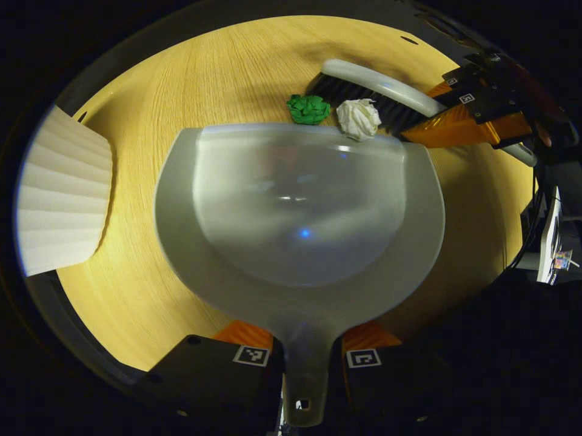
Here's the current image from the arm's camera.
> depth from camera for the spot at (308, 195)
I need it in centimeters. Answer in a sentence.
Relative to the camera, the spot at (308, 195) sits at a depth of 15.8 cm.
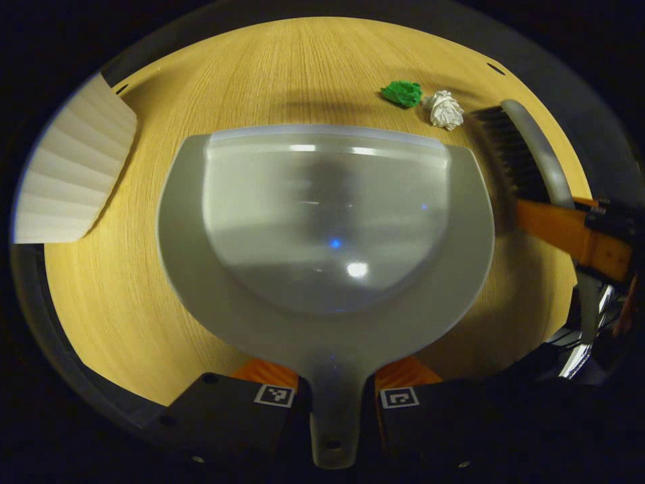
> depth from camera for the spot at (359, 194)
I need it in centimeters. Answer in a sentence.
Relative to the camera, the spot at (359, 194) sits at a depth of 14.9 cm.
